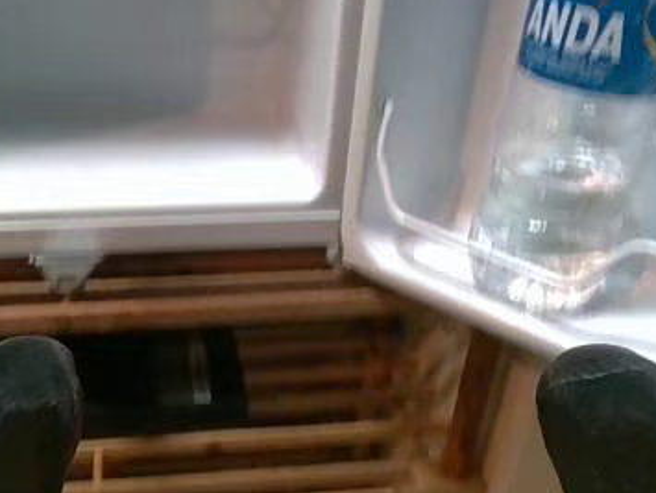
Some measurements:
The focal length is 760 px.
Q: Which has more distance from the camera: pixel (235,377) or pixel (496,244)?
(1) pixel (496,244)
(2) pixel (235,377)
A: 2
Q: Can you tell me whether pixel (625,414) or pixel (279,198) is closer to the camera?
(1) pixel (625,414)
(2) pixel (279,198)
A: 1
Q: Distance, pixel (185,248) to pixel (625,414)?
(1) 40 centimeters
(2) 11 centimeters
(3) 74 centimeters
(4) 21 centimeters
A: 1
